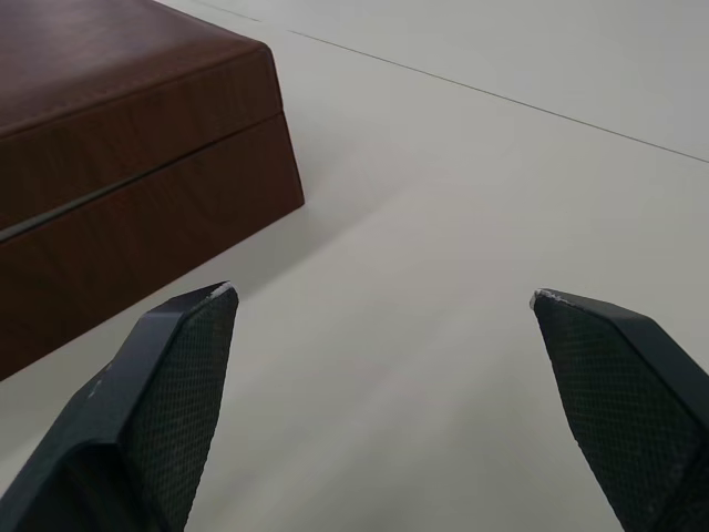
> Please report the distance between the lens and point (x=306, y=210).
roughly 8.8 inches
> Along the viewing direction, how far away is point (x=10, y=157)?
roughly 5.3 inches
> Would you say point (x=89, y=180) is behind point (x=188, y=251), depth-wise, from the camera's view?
no
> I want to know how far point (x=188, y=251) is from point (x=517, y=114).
roughly 7.4 inches
